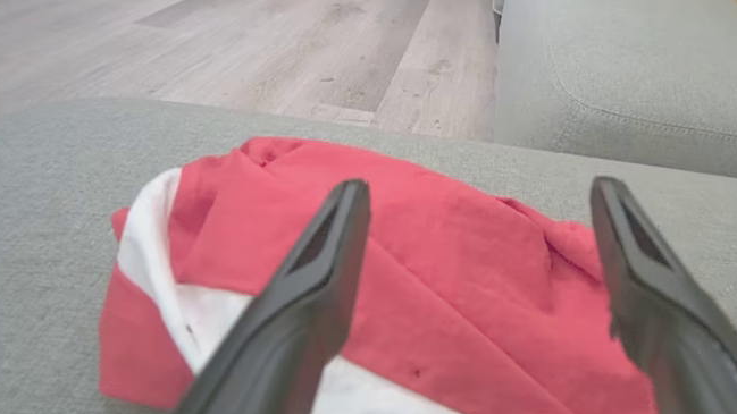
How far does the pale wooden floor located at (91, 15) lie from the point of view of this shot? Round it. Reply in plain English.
1.62 meters or so.

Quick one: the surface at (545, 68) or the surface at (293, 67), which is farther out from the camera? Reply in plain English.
The surface at (293, 67) lies farther out.

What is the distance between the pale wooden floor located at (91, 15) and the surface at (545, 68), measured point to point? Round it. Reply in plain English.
Estimated: 1.40 meters.

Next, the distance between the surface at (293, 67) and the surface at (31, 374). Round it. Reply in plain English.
It comes to 1.30 meters.

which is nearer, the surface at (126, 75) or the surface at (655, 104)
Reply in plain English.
The surface at (655, 104) is nearer.

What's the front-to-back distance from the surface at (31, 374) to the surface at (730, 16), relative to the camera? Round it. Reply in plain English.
That's about 0.71 meters.

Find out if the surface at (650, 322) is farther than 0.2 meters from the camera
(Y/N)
N

